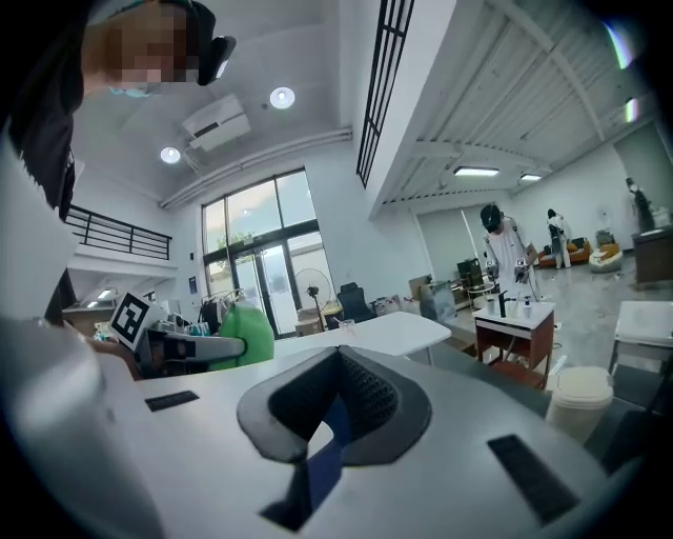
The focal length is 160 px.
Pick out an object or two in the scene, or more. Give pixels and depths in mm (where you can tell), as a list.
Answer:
- white tabletop [391,334]: 781 mm
- pale bin [580,397]
- green cloth [244,334]: 192 mm

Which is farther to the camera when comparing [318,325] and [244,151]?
[244,151]

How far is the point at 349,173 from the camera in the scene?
3.815 metres

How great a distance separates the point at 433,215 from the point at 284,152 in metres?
4.314

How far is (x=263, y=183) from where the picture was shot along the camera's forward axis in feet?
13.604

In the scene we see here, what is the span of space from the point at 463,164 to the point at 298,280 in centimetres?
441.2

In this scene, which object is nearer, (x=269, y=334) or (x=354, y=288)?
(x=269, y=334)

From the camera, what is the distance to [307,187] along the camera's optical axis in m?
4.069

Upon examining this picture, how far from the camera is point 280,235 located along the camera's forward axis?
3.945 m

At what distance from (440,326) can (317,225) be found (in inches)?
145.92

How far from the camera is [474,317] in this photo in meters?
1.151

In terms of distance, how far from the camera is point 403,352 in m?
0.559

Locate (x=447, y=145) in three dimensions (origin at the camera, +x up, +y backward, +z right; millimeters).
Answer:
(1817, -1718, 1613)

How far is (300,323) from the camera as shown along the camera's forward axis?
10.073ft

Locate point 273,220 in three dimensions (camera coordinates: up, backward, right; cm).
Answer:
(130.9, -401.8, -171.0)

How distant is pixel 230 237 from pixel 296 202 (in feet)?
6.962

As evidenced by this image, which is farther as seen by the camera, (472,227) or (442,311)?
(472,227)

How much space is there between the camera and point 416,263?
3561 millimetres
